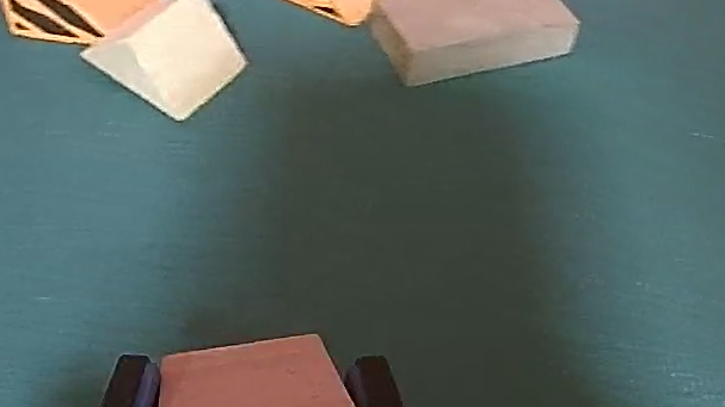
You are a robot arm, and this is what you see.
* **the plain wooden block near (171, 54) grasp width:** 1.3 inches
